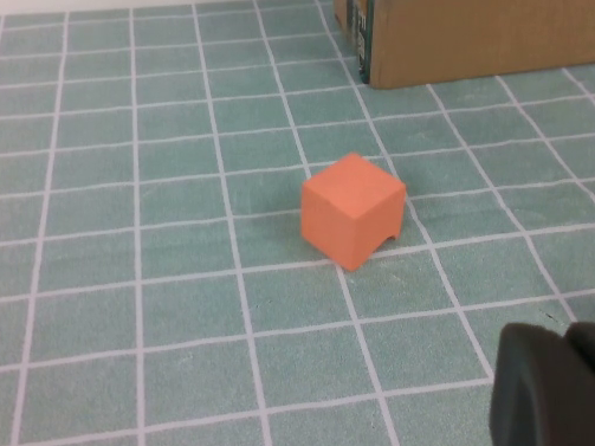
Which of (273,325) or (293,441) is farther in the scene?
(273,325)

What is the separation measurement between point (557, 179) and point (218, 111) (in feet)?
0.678

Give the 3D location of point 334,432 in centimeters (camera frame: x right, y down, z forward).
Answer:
(1.4, 8.2, 28.1)

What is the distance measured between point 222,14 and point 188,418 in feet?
1.202

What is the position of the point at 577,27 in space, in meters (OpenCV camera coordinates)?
(0.180, -0.126, 0.473)

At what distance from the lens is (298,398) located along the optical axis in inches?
11.54

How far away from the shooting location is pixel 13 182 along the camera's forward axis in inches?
15.81

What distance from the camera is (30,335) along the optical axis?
31.8cm

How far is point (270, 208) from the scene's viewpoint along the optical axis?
0.384 metres

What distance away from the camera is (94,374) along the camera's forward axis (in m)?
0.302

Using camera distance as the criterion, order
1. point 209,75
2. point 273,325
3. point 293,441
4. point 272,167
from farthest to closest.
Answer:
1. point 209,75
2. point 272,167
3. point 273,325
4. point 293,441

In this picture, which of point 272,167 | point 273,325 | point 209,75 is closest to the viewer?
point 273,325

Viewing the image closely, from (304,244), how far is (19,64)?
0.893 feet

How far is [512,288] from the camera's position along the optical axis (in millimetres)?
340

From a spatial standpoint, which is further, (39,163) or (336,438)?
(39,163)

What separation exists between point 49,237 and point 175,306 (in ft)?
0.283

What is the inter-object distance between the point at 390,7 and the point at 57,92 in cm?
22.3

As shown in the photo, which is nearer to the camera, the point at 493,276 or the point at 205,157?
the point at 493,276

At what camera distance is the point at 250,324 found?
1.058ft

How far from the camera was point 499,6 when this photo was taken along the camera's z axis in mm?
450

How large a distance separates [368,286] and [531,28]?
0.230m

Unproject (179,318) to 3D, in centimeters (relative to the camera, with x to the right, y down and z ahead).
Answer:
(-5.4, 4.4, 32.5)

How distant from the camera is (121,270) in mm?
349
